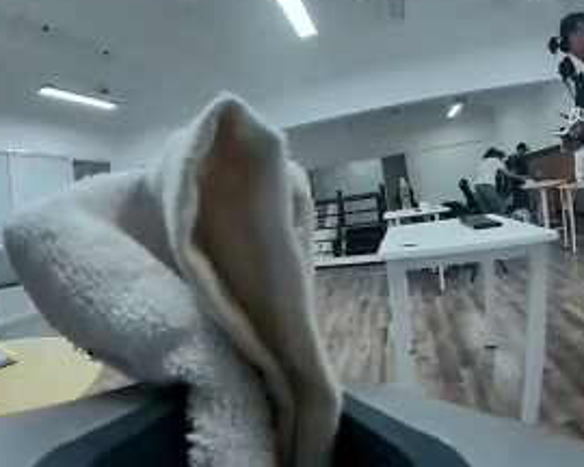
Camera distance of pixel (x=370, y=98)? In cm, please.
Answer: about 425.8 cm
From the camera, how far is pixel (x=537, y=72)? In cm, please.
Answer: about 361.5 cm
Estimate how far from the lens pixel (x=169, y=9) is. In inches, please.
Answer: about 128.6 in
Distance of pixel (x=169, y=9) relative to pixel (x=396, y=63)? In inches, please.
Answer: about 121.1 in
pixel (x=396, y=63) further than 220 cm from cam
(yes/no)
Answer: yes
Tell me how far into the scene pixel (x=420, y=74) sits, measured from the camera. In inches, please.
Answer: about 159.3 in
